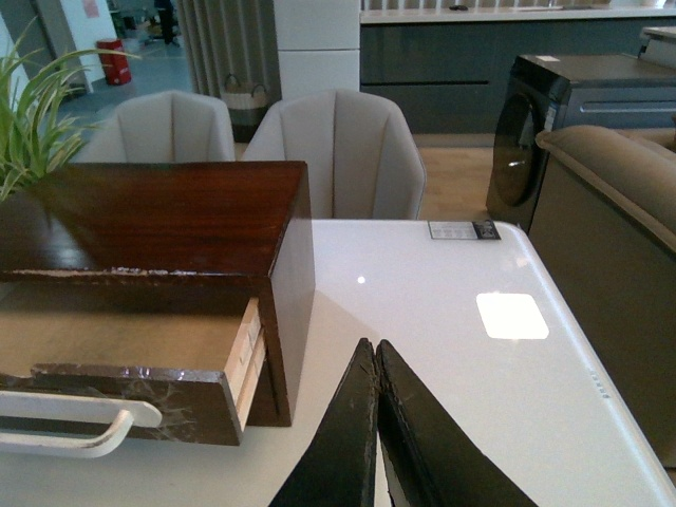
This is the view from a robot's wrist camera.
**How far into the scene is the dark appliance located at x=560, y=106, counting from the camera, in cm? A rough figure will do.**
157 cm

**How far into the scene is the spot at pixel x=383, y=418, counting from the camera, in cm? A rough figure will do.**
9 cm

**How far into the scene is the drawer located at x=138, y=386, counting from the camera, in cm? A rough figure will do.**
29 cm

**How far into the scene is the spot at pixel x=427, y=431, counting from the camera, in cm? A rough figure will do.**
7 cm

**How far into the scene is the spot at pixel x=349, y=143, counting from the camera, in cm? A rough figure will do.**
115 cm

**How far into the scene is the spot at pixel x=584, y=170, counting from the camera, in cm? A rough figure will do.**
136 cm

